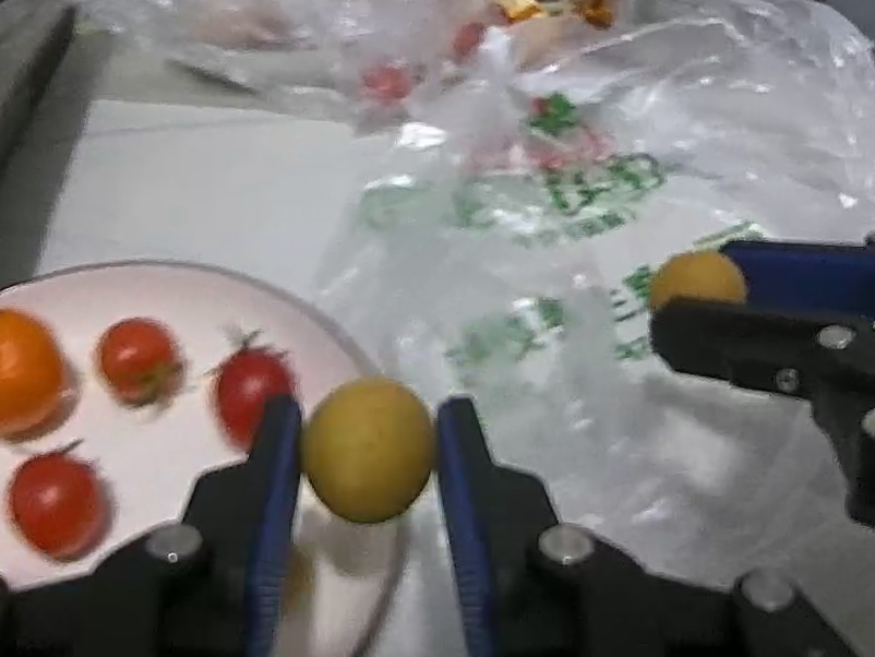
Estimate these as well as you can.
What's the minimum gripper opening that fits around the small yellow fruit at x=370, y=434? Give it in centimetres. Leave out the unit.
Answer:
2.5
The fruit plate or the small yellow fruit at x=370, y=434, farther from camera?
Answer:
fruit plate
Looking at this photo, what's the depth of the tomato at x=61, y=509? Give it in centimetres. Leave out the unit.
Answer:
15.2
